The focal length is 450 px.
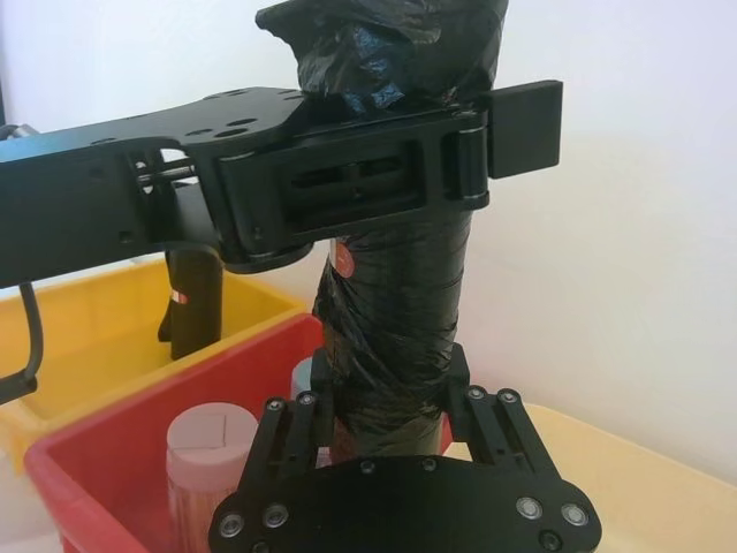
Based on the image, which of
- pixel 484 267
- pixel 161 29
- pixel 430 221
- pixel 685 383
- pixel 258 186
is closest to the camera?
pixel 258 186

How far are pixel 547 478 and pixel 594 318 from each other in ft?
0.787

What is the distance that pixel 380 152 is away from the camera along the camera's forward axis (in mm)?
102

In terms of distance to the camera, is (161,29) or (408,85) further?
(161,29)

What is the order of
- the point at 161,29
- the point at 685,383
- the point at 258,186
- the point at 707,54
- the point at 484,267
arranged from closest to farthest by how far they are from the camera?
1. the point at 258,186
2. the point at 707,54
3. the point at 685,383
4. the point at 484,267
5. the point at 161,29

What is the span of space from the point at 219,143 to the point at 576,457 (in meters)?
0.326

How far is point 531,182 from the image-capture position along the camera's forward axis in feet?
1.046

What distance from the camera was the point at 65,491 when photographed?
220 millimetres

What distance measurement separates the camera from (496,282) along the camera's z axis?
1.176ft

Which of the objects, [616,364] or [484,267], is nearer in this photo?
[616,364]

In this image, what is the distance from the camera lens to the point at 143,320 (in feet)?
1.557

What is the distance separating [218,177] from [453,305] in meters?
0.082

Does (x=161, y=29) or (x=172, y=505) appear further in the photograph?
(x=161, y=29)

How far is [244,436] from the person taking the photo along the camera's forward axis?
0.251 meters

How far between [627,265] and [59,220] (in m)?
0.310

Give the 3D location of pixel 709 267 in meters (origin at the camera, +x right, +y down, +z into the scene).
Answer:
(0.203, -0.005, 0.269)

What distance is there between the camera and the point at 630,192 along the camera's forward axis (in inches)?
11.11

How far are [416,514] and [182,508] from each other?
19.4 centimetres

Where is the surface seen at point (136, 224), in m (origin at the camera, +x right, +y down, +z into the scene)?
(-0.052, -0.012, 0.100)

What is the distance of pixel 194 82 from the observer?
49.3 centimetres

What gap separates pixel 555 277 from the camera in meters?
0.329

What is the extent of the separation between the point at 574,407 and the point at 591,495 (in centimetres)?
6.3

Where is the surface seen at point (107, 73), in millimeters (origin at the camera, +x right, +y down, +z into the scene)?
(-339, -262, 578)
